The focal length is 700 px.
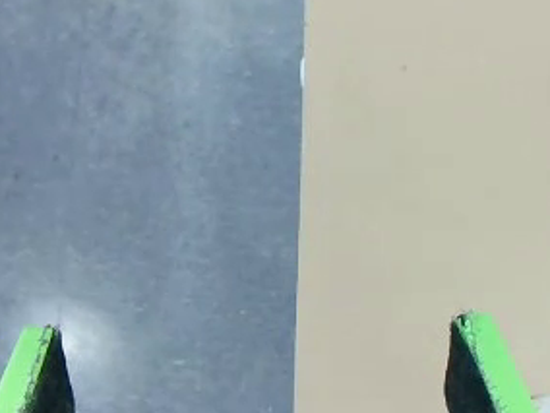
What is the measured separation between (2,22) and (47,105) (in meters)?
0.284

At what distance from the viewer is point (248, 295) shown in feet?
4.759

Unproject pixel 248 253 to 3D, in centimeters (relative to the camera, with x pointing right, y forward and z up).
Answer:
(-5.5, 146.6, -9.8)

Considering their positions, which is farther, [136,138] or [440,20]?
[136,138]

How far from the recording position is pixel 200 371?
1.441 meters

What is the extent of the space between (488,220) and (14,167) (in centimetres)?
134.6

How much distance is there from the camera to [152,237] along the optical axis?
1.505 m

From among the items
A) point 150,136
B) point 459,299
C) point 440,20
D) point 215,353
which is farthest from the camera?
point 150,136

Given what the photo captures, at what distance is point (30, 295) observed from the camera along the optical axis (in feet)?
5.029

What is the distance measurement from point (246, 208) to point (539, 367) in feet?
3.422

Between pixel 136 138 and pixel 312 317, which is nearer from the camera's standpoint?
pixel 312 317

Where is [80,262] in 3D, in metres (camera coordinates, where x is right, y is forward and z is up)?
(-0.433, 1.525, -0.129)

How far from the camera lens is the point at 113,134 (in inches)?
61.35

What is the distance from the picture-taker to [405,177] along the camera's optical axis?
0.513 m

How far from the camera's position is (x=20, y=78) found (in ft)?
5.342

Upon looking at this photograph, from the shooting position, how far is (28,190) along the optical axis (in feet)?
5.167

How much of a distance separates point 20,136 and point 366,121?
4.189ft

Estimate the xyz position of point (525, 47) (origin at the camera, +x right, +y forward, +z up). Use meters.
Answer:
(0.196, 0.514, 0.122)

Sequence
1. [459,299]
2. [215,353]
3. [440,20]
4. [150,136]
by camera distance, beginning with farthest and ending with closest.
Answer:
[150,136] > [215,353] > [440,20] > [459,299]

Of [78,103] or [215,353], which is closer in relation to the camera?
[215,353]

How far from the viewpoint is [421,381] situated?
0.488 m

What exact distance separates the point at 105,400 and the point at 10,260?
393 mm

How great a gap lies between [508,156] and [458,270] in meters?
0.094
